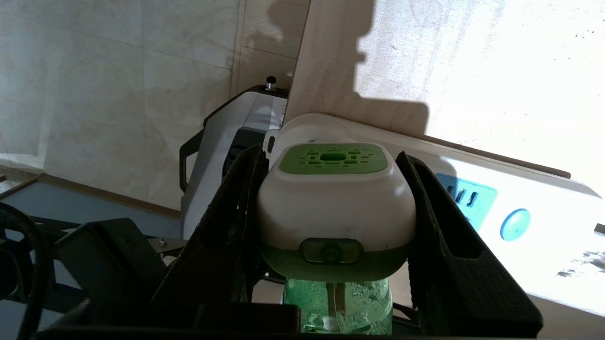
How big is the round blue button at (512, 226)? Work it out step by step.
Real span ≈ 2.0 cm
Opposite edges: (502, 238), (528, 211)
Span in the image = √((528 − 502)² + (238 − 211)²) = 37 px
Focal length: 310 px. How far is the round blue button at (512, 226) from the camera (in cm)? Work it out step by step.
Distance from the camera = focal length × real span ÷ span in the image = 310 × 2.0 ÷ 37 = 16.8 cm
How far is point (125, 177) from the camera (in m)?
1.350
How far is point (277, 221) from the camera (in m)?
0.084
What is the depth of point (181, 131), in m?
1.179
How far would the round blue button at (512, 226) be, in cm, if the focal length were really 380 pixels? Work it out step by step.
Distance from the camera = focal length × real span ÷ span in the image = 380 × 2.0 ÷ 37 = 20.5 cm
